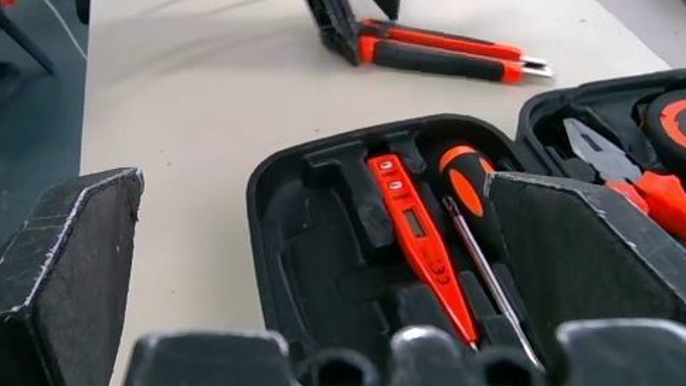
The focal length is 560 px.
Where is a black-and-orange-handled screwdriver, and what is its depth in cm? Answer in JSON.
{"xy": [418, 237], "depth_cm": 25.5}
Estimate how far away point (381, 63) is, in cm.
37.1
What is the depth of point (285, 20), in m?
0.42
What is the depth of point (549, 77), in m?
0.36
